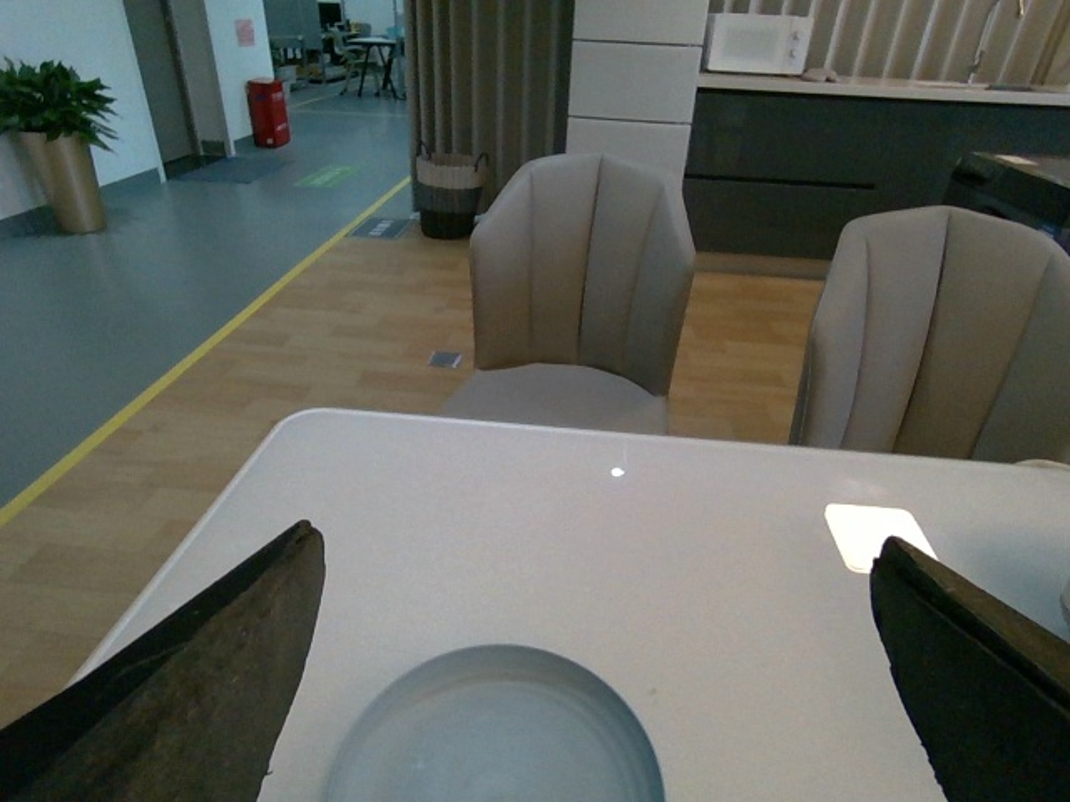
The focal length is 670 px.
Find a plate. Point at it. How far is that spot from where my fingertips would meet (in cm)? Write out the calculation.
Where the fingertips would meet: at (592, 550), depth ≈ 10.2 cm
Plate: at (485, 722), depth ≈ 44.2 cm
Ahead = object depth − fingertip depth = 44.2 − 10.2 = 34.0 cm
Right of the fingertips ≈ -4.1 cm
Down from the fingertips ≈ 18.7 cm
Straight-line distance = √(ahead² + right² + down²) = √(34.0² + (-4.1)² + 18.7²) = 39.0 cm
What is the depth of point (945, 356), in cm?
97.3
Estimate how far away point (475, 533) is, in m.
0.628
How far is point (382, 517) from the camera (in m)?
0.648
